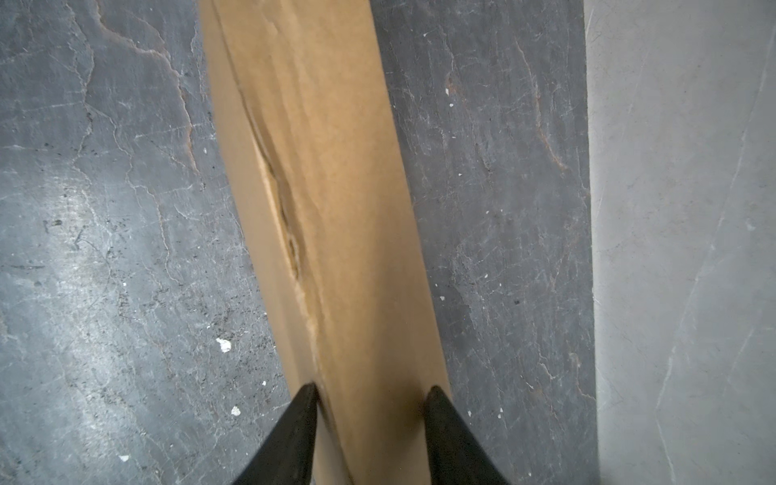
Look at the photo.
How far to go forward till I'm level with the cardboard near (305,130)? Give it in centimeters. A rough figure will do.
2
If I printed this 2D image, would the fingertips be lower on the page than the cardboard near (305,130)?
yes
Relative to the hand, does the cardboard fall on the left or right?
left
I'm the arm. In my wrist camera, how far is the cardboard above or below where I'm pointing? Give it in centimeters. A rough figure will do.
up 8
